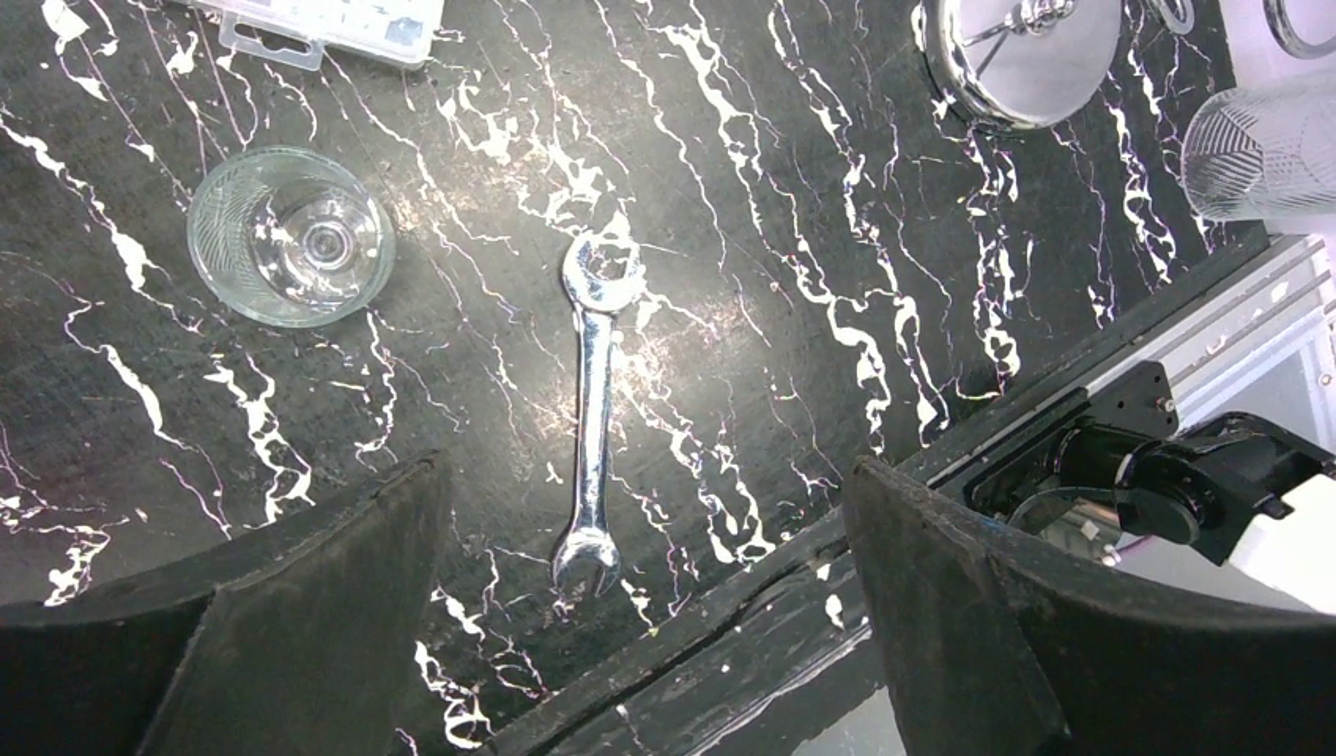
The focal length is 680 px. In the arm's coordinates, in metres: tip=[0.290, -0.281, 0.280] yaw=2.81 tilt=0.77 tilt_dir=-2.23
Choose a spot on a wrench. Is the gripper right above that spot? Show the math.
Wrench: at (601, 295)
Going straight down, the gripper lands at: (516, 346)
Gap right in the picture ≈ 0.049 m
Gap up in the picture ≈ 0.030 m
Picture right, in the arm's axes = (cos(yaw), sin(yaw)) = (cos(2.81), sin(2.81)) = (-0.946, 0.326)
Picture up, in the arm's axes = (-sin(yaw), cos(yaw)) = (-0.326, -0.946)
Move = gap right * picture right + gap up * picture up = 0.049 * (-0.946, 0.326) + 0.030 * (-0.326, -0.946) = (-0.056, -0.012) m
Goal = tip + move = (0.290, -0.281) + (-0.056, -0.012) = (0.234, -0.293) m
Length of the move = sqrt((-0.056)^2 + (-0.012)^2) = 0.057 m
Lined up (within 0.02 m)? 0.057 >= 0.02, so no
